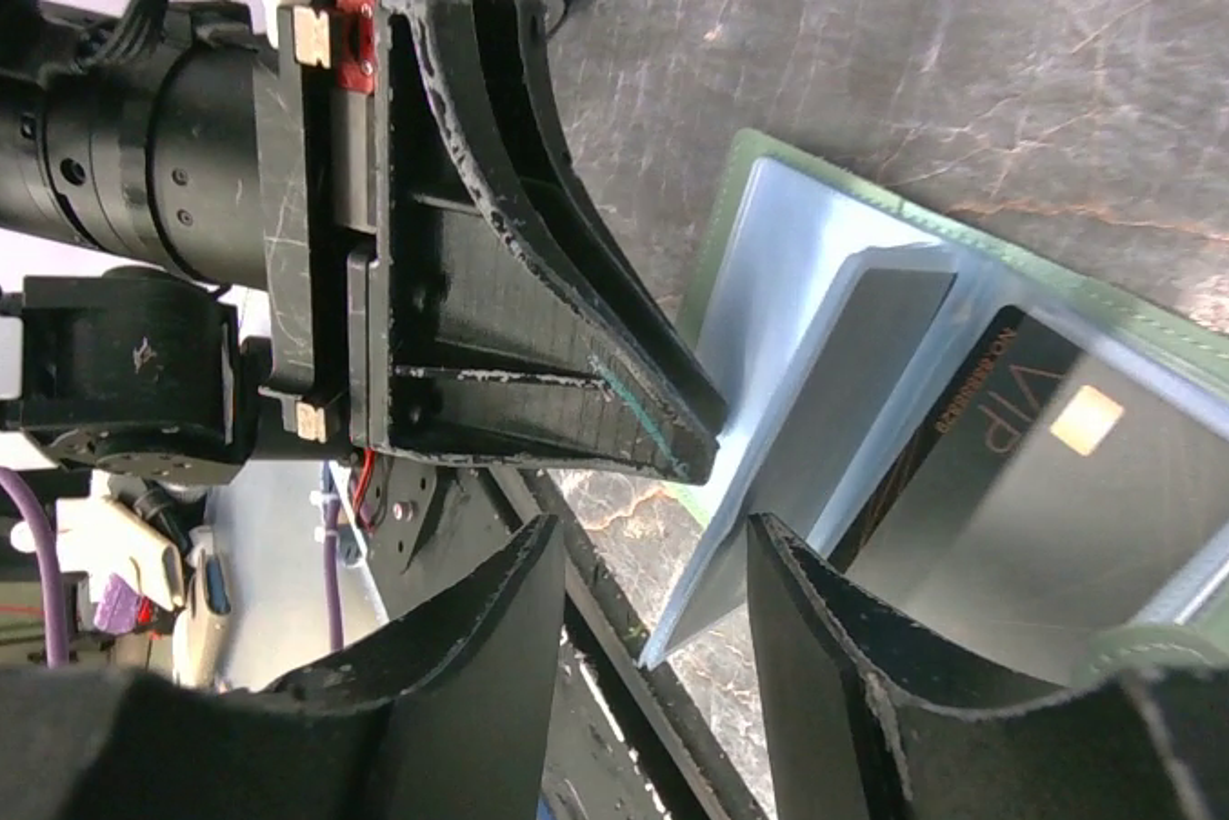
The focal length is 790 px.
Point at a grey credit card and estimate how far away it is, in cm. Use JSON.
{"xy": [1064, 486], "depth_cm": 14.4}
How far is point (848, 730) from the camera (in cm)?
6.7
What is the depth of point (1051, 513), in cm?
14.6
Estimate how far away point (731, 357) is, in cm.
22.4
